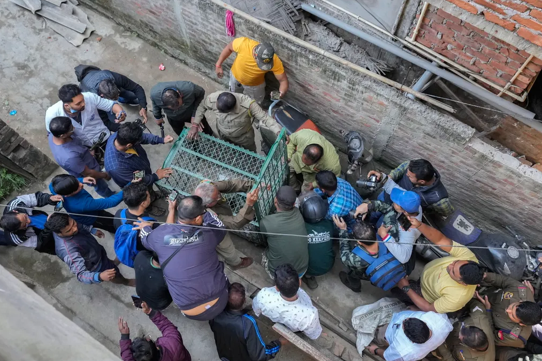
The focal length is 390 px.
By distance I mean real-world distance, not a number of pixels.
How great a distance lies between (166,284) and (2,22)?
5.72 meters

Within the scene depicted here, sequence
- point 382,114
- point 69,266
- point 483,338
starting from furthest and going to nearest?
1. point 382,114
2. point 69,266
3. point 483,338

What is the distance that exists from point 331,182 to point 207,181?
1.31m

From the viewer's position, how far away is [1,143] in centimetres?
486

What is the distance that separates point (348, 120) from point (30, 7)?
5570 mm

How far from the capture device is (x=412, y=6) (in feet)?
15.1

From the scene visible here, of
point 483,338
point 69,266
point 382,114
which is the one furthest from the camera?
point 382,114

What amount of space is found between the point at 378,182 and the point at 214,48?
314cm

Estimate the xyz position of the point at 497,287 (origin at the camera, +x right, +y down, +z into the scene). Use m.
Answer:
(2.37, 1.12, 4.13)

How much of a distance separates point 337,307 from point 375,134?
230cm

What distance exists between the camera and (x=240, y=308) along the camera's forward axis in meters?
3.78

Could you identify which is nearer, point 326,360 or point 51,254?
point 326,360

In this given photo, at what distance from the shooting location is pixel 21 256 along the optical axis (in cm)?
502

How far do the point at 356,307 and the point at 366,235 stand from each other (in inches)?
51.2

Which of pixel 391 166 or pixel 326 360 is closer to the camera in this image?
pixel 326 360

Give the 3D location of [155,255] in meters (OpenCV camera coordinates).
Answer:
(-1.11, 0.73, 3.79)

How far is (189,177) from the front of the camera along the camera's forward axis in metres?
4.57

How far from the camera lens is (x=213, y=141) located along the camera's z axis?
15.8ft

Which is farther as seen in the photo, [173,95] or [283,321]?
[173,95]

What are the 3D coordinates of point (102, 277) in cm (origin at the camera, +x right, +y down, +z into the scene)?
(-177, 102, 412)

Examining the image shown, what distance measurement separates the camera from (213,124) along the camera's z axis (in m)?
6.00

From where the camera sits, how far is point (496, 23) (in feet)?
11.1

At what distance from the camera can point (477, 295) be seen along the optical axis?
158 inches
